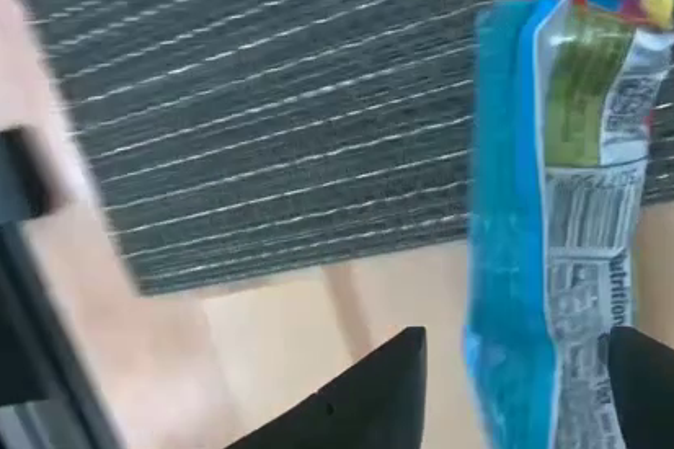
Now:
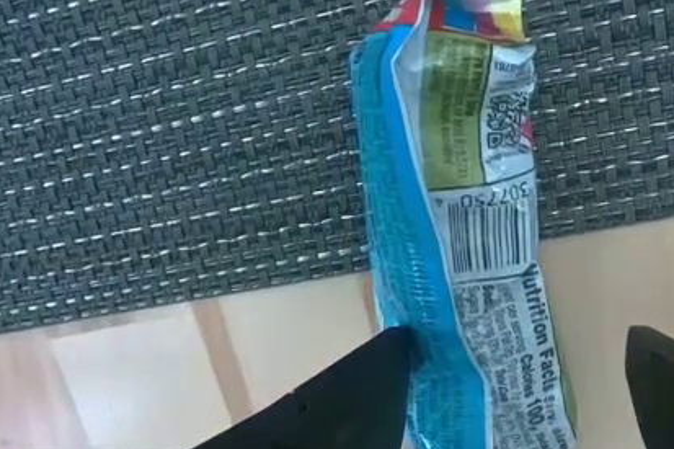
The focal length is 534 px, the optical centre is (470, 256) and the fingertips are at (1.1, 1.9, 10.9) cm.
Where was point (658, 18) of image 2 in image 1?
out of view
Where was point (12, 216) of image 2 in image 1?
[164, 187]
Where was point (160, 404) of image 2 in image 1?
[291, 360]
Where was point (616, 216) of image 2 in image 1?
out of view
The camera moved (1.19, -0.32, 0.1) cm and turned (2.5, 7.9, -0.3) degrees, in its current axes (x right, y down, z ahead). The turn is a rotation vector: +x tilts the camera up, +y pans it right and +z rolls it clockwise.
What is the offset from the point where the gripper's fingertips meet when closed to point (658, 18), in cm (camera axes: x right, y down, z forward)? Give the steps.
Match in image 1: out of view, so can't triangulate
Depth ~ 10.5 cm
Right of the camera = (x - centre x) * depth / focal length = (658 - 470) * 10.5 / 534 = 3.7 cm
Down from the camera = (y - centre y) * depth / focal length = (18 - 256) * 10.5 / 534 = -4.7 cm
From the fingertips = (right, down, depth) - fingertips = (3.7, -4.7, 10.5) - (1.1, 1.9, 10.9) = (2.6, -6.6, -0.4) cm
If I closed now, would that point be between the fingertips? no
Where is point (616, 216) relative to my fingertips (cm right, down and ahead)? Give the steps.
Match in image 1: out of view, so can't triangulate
Depth ~ 11.5 cm
Right of the camera = (x - centre x) * depth / focal length = (616 - 470) * 11.5 / 534 = 3.1 cm
Down from the camera = (y - centre y) * depth / focal length = (216 - 256) * 11.5 / 534 = -0.9 cm
From the fingertips = (right, down, depth) - fingertips = (3.1, -0.9, 11.5) - (1.1, 1.9, 10.9) = (2.0, -2.8, 0.6) cm
If I closed now, would that point be between the fingertips? no
